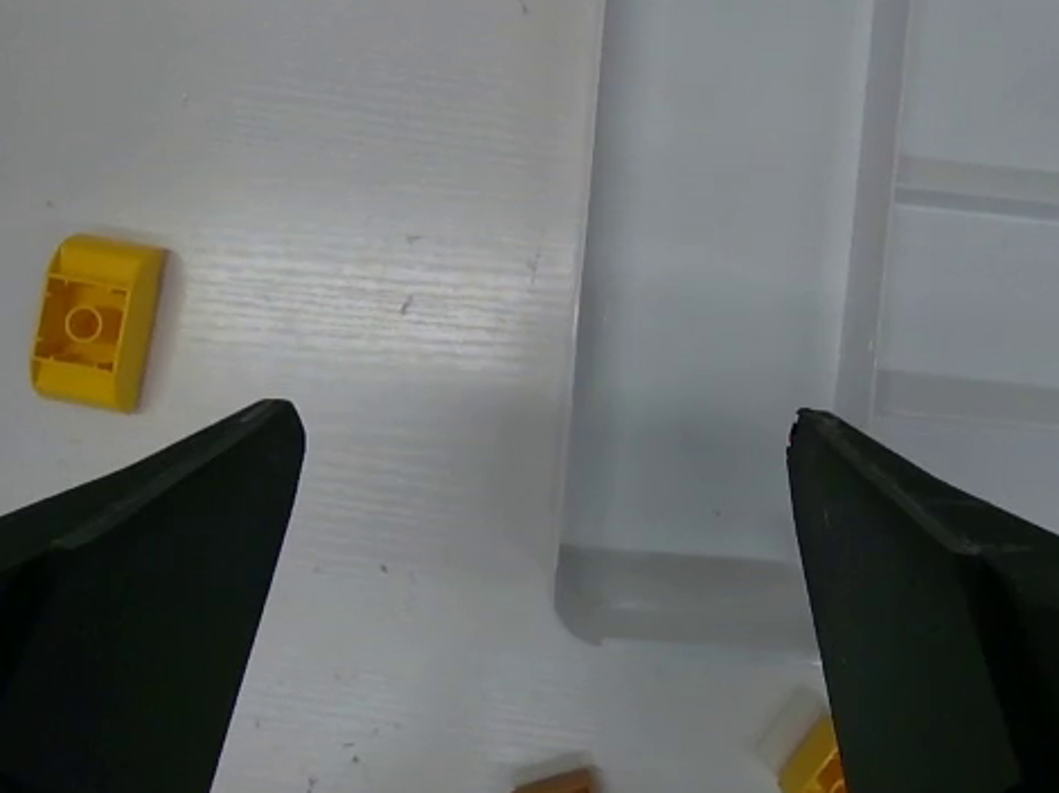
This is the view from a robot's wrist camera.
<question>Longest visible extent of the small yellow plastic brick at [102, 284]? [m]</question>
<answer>I make the small yellow plastic brick at [102, 284] about 0.059 metres.</answer>
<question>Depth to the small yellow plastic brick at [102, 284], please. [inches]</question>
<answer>About 12.3 inches.</answer>
